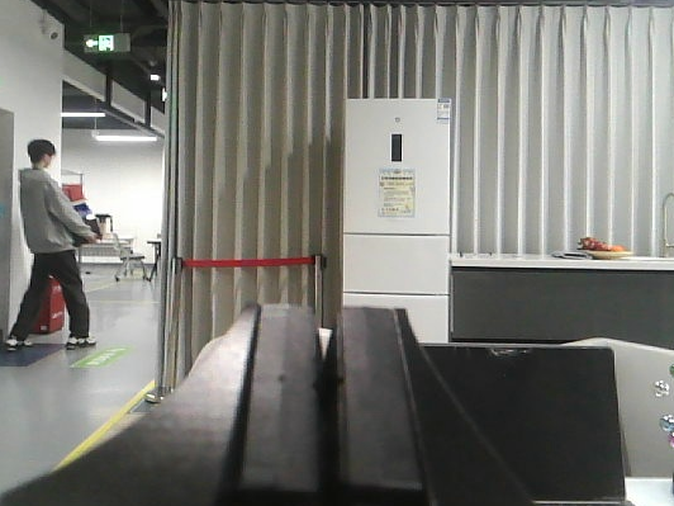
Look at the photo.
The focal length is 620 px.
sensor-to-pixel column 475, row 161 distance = 4.22 m
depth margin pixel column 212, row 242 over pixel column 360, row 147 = 0.80 m
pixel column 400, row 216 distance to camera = 3.50 m
